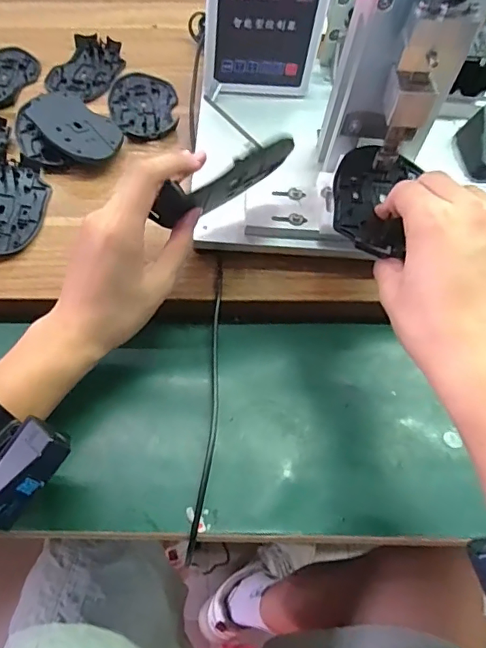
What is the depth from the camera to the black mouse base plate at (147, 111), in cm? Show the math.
Edge pixels: (107, 105), (177, 105)
True size across the view ≈ 7.6 cm
Apparent size = 177 - 107 = 70 px
Focal length ≈ 490 px
Distance = focal length * true size / apparent size = 490 * 7.6 / 70 = 53.2 cm
